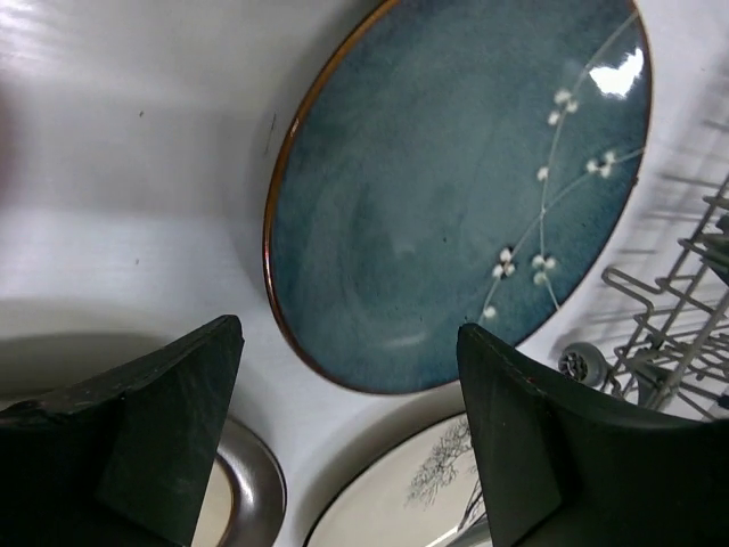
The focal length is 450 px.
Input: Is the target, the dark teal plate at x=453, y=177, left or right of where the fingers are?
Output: right
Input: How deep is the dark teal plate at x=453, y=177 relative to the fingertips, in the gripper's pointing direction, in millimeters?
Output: 88
